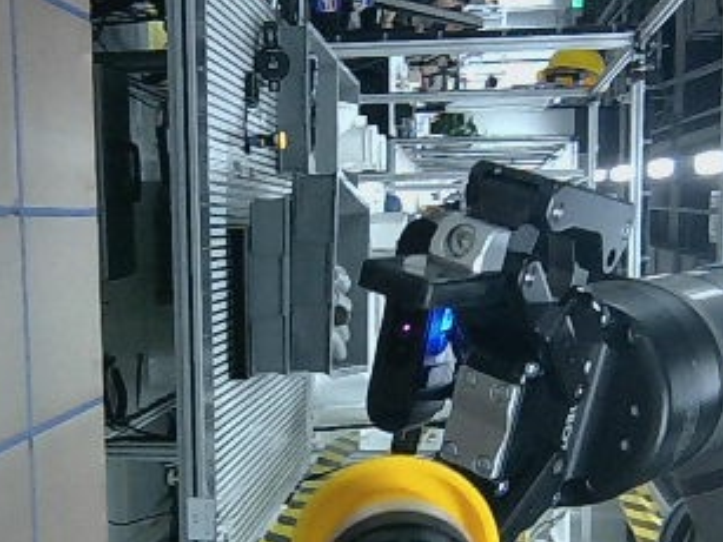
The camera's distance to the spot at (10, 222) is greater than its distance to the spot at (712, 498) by 69 cm.
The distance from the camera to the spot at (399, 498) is 20 cm.
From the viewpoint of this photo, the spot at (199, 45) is 188 cm away.
